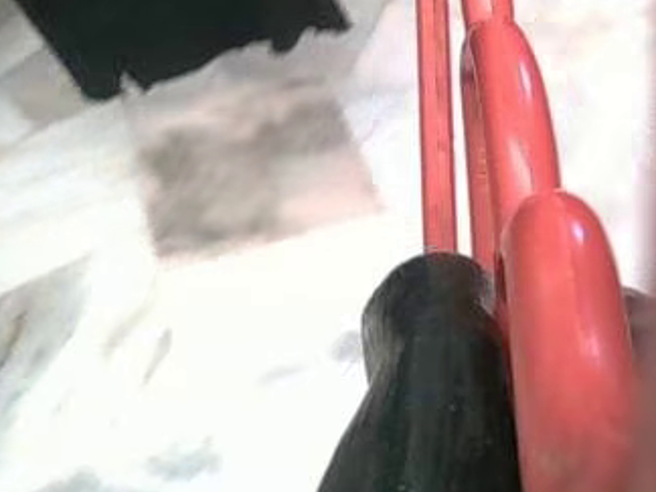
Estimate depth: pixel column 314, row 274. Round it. 1.06 m
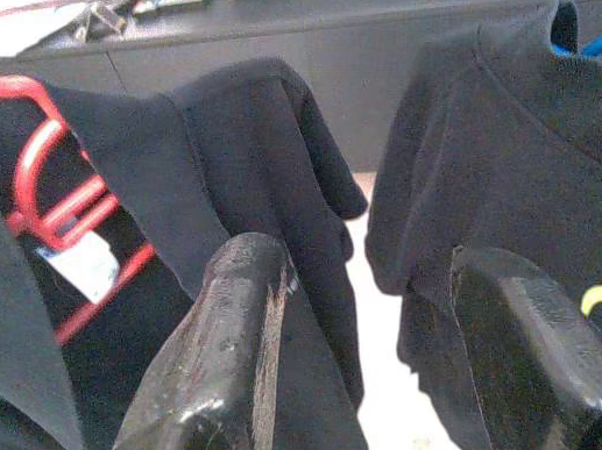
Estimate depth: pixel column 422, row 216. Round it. 0.33 m
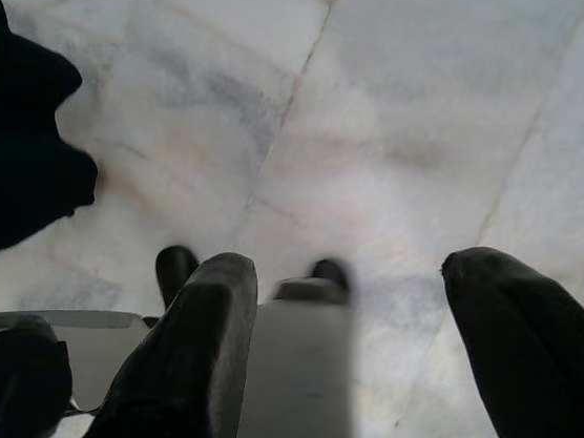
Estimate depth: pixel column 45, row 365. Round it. 0.31 m
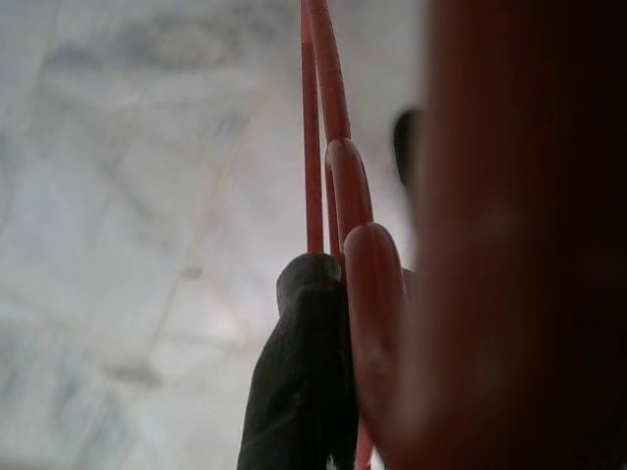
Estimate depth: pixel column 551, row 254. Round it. 0.09 m
